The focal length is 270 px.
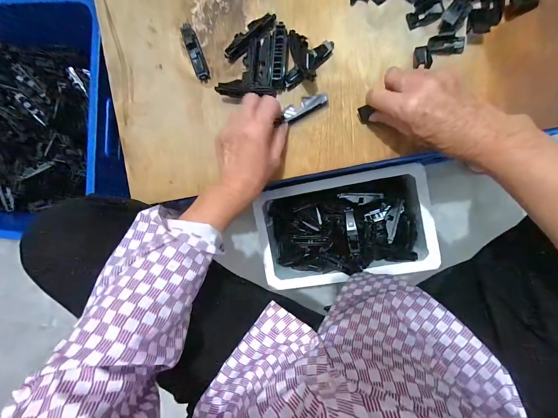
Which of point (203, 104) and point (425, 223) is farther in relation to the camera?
point (425, 223)

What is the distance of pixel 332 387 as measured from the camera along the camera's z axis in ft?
0.649

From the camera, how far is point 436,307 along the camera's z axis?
1.047ft

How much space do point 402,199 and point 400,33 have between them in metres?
0.249

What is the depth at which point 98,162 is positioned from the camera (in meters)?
0.444

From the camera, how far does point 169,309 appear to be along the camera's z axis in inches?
9.96

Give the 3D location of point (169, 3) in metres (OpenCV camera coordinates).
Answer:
(-0.157, -0.294, 0.382)

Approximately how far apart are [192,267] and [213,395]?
0.162 meters

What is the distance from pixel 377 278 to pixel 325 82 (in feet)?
0.940

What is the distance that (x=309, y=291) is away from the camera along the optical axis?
2.270 ft

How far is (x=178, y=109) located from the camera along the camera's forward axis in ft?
1.270

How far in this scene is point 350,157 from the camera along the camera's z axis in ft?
1.179

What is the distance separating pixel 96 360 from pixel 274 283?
31.6cm

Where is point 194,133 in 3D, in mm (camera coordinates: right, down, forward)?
(-123, -109, 386)

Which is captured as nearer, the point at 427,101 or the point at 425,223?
the point at 427,101

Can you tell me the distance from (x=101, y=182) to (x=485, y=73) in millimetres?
588

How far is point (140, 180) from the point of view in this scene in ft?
1.337

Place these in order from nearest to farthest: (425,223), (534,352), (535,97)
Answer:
1. (535,97)
2. (425,223)
3. (534,352)

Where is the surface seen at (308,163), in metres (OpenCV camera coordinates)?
(0.041, -0.063, 0.372)

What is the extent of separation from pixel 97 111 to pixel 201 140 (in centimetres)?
19.7

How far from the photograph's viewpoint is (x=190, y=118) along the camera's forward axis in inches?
15.16

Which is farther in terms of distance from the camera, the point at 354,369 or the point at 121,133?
the point at 121,133

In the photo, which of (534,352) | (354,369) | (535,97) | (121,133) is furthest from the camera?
(534,352)
